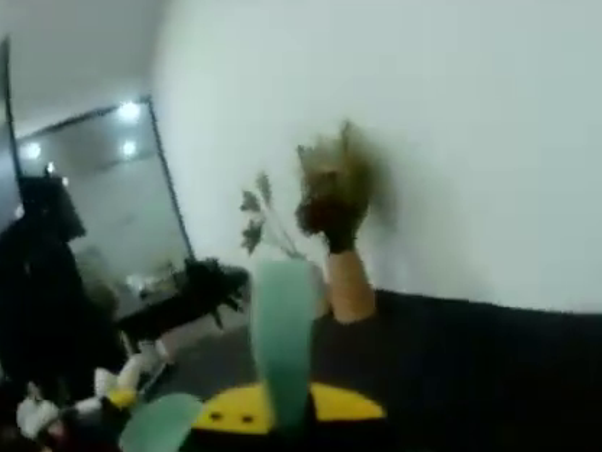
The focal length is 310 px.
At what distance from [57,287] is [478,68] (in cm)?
132.0

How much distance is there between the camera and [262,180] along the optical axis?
0.598 metres

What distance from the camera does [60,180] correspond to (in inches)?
39.67

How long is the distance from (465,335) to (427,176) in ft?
0.881

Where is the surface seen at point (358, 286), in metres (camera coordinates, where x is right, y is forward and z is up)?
(0.105, 0.543, -0.110)

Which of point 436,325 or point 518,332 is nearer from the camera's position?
point 518,332

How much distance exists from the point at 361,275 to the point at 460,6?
1.618 ft

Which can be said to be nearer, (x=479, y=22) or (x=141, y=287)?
(x=479, y=22)

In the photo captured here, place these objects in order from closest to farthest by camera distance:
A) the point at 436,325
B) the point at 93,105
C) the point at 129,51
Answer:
the point at 436,325
the point at 129,51
the point at 93,105

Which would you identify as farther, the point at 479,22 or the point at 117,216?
the point at 117,216

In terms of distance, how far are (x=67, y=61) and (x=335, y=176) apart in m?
2.130

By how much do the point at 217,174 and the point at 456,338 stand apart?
4.024 ft

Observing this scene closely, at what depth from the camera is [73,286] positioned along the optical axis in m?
0.889

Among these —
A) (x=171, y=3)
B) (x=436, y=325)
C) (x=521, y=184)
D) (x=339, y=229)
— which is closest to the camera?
(x=521, y=184)

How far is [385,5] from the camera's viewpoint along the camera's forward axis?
1.340 ft

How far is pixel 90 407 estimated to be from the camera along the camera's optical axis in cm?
27.1

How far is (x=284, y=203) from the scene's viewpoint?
0.939m

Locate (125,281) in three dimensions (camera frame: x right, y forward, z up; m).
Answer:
(-1.450, 2.175, -0.449)

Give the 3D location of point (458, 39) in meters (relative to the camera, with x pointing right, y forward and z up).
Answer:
(0.230, 0.340, 0.275)

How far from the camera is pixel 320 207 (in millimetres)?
517

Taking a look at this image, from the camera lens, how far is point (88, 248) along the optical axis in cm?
204.5

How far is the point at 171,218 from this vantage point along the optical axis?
2396 millimetres

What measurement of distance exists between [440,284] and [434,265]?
4.0cm
